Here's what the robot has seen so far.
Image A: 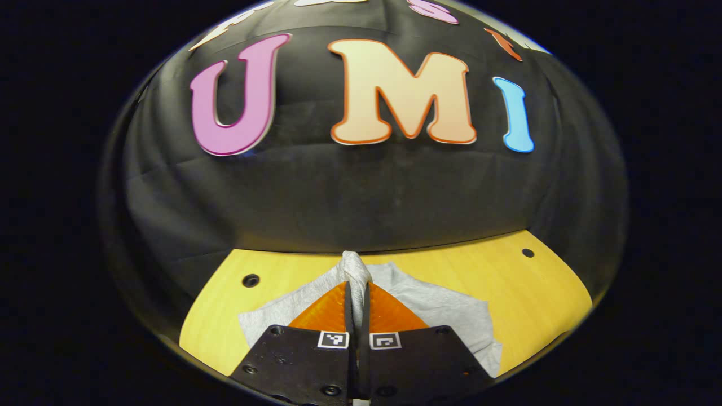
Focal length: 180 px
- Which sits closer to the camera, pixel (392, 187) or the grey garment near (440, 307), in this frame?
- the grey garment near (440, 307)
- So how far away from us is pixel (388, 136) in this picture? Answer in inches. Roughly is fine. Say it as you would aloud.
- thirteen inches
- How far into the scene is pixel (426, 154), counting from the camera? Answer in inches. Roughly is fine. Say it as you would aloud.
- fourteen inches
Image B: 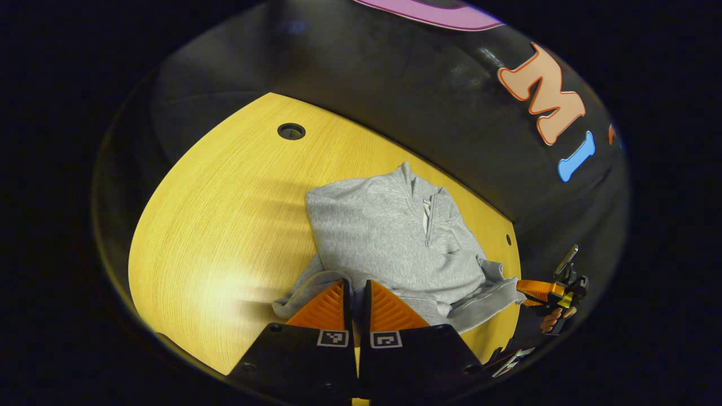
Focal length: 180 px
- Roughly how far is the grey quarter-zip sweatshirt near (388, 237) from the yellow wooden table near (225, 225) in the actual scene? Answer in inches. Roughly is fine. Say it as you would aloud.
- nine inches
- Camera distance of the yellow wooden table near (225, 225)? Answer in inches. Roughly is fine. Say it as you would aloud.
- seven inches
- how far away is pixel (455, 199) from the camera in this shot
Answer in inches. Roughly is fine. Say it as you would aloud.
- seventeen inches
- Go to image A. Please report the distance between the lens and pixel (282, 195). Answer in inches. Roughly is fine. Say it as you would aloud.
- fifteen inches
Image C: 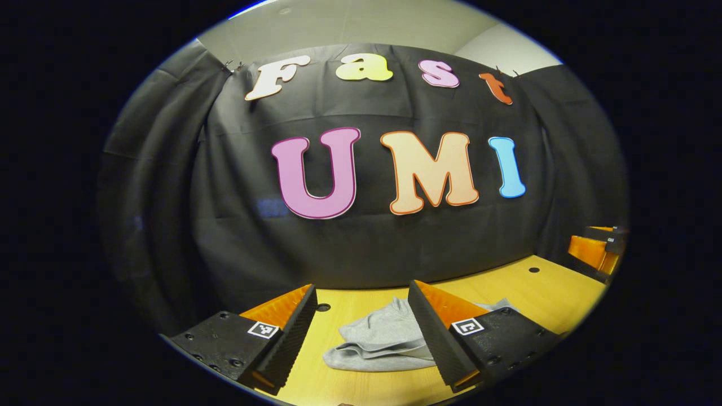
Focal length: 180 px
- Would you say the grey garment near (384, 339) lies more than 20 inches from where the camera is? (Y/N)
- N
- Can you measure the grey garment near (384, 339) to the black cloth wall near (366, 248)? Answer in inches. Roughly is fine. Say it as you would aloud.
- thirteen inches
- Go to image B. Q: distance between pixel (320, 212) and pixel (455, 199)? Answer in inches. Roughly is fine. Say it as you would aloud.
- fifteen inches
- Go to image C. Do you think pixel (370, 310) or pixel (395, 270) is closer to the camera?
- pixel (370, 310)
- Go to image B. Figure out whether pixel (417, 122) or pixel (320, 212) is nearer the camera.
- pixel (320, 212)
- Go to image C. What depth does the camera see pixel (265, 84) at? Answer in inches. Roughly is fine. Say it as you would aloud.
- twenty-two inches
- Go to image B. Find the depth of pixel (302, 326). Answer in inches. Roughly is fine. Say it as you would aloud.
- three inches
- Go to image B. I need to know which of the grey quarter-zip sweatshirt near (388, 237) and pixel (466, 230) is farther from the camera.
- pixel (466, 230)
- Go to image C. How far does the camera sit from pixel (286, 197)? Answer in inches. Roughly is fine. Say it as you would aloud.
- twenty-two inches
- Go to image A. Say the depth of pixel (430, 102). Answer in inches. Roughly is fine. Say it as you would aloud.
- twelve inches
